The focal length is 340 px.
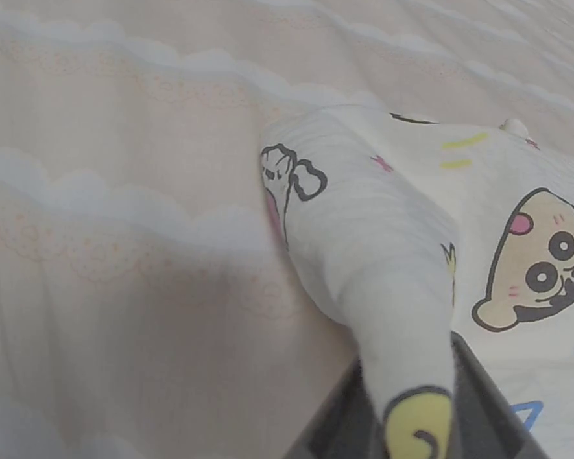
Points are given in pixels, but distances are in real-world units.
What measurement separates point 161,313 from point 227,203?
0.044 metres

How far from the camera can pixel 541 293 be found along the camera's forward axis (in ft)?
0.293

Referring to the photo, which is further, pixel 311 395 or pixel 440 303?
pixel 311 395

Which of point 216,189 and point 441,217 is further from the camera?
point 216,189

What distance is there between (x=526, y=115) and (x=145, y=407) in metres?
0.250

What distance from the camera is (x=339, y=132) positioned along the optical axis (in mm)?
101

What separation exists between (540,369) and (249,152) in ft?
0.437

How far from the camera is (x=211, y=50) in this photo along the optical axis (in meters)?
0.156

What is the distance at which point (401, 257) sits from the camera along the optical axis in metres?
0.071

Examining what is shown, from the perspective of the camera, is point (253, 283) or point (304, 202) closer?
point (304, 202)

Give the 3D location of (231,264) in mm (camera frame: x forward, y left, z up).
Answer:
(118, 19, -12)

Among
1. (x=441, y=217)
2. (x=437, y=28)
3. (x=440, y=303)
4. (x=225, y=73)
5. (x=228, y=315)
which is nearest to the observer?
(x=440, y=303)

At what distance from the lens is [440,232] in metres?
0.081

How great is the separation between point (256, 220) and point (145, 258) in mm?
39

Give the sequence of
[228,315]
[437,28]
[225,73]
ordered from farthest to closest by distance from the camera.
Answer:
[437,28]
[225,73]
[228,315]

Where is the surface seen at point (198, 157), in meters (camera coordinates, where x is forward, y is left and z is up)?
(0.133, 0.035, 0.027)

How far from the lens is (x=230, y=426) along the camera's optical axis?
9.6 cm

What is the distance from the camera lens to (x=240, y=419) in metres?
0.097

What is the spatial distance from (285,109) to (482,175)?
9.1cm

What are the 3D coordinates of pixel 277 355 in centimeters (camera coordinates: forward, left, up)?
(10.7, 0.4, -3.9)

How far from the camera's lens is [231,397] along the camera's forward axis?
0.328 ft

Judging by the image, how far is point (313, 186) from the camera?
0.304 feet

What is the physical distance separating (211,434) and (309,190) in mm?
75
